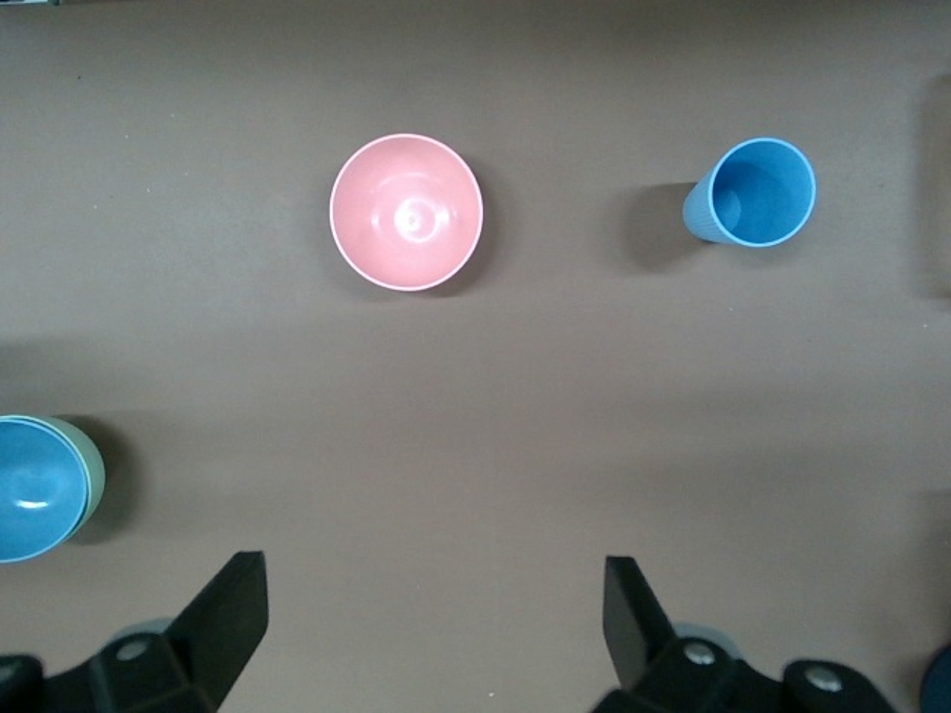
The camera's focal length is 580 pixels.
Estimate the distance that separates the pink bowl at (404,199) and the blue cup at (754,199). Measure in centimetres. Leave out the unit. 32.1
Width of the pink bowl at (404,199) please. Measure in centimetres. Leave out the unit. 13.6
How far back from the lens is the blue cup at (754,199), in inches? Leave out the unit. 20.5
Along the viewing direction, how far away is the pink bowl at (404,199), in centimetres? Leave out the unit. 54.3
